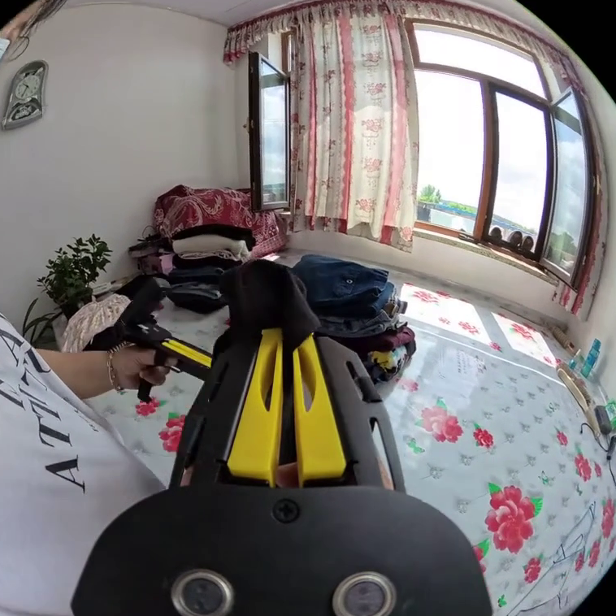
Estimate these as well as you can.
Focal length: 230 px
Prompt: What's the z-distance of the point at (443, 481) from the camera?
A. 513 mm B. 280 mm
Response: A

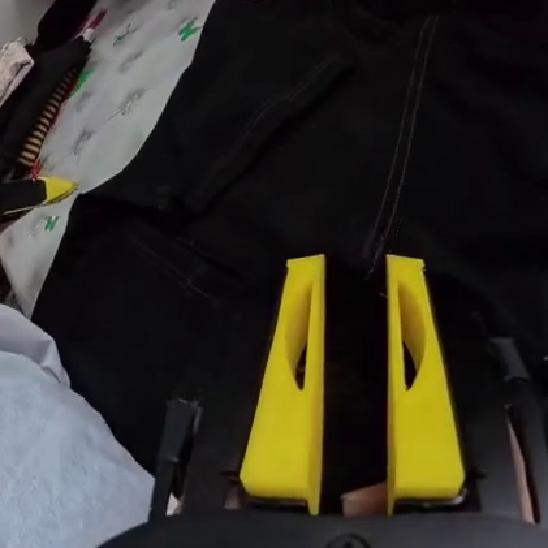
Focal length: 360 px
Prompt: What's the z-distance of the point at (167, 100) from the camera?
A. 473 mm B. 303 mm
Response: A

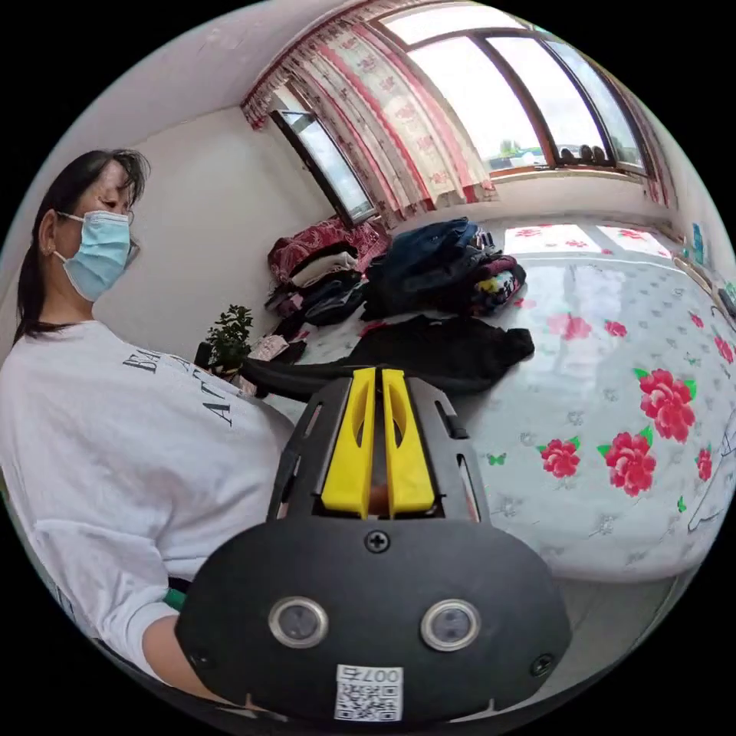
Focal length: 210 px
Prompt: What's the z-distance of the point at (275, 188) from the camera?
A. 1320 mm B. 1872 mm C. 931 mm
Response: B

